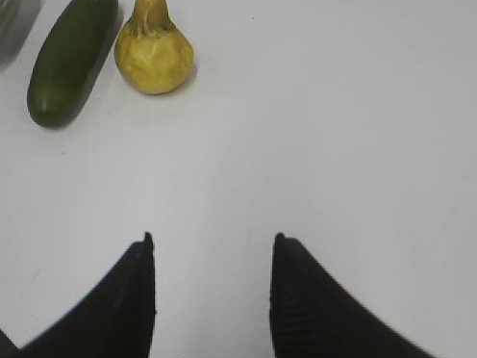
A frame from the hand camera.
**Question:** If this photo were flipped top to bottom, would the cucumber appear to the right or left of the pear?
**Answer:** left

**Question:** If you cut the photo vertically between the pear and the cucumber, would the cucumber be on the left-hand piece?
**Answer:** yes

